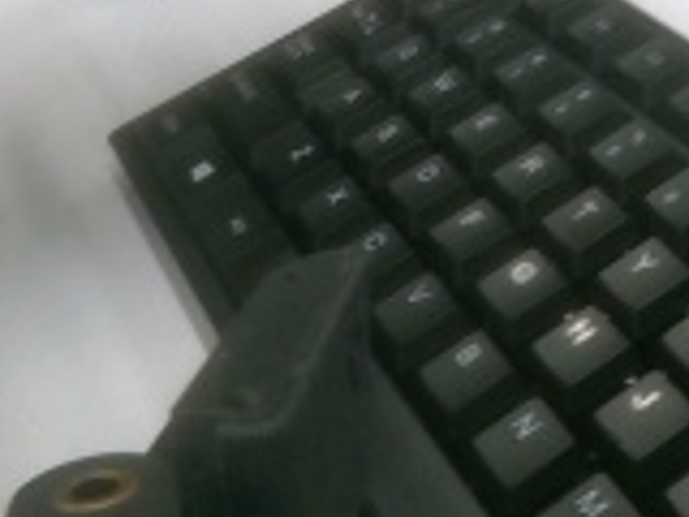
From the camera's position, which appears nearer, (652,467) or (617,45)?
(652,467)

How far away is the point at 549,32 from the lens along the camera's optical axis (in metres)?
0.229

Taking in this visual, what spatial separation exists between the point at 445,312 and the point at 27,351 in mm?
110

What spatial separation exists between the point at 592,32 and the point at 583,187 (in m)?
0.050

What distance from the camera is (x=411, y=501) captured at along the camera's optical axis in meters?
0.159

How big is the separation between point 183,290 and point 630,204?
0.109 metres

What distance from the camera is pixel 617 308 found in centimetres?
16.9

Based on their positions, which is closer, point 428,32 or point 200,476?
point 200,476

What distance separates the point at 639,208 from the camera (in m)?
0.183

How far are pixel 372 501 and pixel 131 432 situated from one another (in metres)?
0.070

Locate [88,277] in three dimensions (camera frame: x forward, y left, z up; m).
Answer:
(0.248, 0.062, -0.005)

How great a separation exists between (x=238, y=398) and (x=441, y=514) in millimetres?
89

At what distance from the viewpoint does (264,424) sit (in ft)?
0.236

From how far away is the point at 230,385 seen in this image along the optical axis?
77 millimetres

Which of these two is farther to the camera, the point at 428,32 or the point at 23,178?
the point at 23,178

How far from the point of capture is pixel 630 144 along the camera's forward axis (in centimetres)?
19.2

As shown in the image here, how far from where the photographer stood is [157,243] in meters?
0.249

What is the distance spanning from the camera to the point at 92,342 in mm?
233

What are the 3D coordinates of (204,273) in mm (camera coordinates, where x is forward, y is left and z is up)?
(216, 30, -3)

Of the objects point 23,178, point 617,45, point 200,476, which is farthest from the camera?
point 23,178

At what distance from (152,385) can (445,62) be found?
4.04 inches

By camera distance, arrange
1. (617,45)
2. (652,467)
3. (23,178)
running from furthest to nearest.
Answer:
(23,178)
(617,45)
(652,467)

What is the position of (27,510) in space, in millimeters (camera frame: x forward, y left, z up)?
(69, 21, -17)
